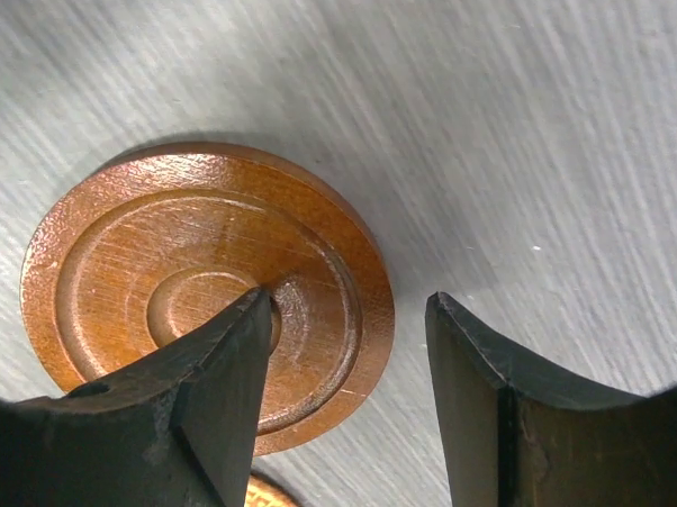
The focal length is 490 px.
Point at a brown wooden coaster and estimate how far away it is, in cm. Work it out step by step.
Pixel: (202, 220)
Endpoints: (37, 228), (390, 347)
Span in the image = √((390 - 37)² + (347 - 228)²) = 373 px
Actual span ≈ 10.7 cm
Distance from the camera = focal length · actual span / span in the image = 490 · 10.7 / 373 = 14.1 cm
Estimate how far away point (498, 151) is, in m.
0.137
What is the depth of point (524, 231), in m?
0.149
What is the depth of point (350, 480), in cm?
19.4
